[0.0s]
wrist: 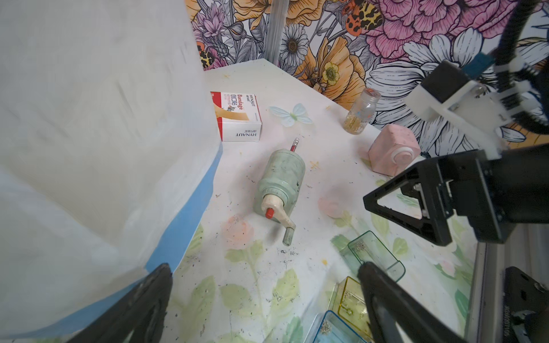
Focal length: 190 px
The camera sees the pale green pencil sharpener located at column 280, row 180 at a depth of 0.236 meters.
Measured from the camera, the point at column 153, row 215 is 0.123 meters away.
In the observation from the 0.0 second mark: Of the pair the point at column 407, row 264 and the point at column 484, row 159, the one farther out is the point at column 407, row 264.
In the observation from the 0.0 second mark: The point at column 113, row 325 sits 0.059 meters from the camera.
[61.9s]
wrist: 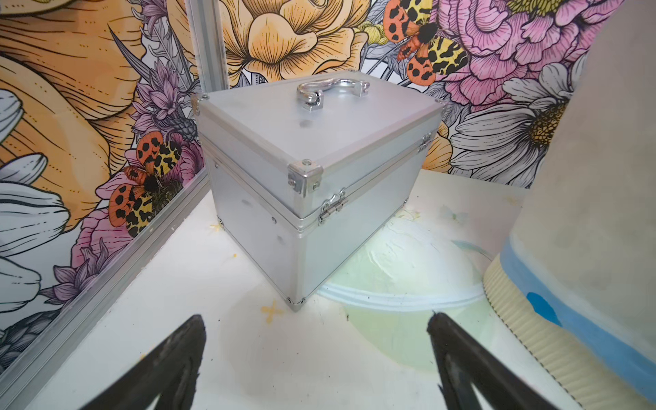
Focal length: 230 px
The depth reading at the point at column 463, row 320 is 0.253 meters.
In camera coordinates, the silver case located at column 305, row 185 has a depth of 0.143 meters.
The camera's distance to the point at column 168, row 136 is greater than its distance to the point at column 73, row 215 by 0.119 meters.
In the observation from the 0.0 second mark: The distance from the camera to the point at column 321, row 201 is 0.335 meters.
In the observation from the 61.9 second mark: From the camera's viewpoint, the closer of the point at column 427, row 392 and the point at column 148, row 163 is the point at column 427, row 392.
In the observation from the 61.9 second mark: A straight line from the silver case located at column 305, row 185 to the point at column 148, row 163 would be 0.313 meters long.
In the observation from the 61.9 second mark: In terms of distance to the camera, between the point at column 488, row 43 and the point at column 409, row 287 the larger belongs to the point at column 488, row 43.
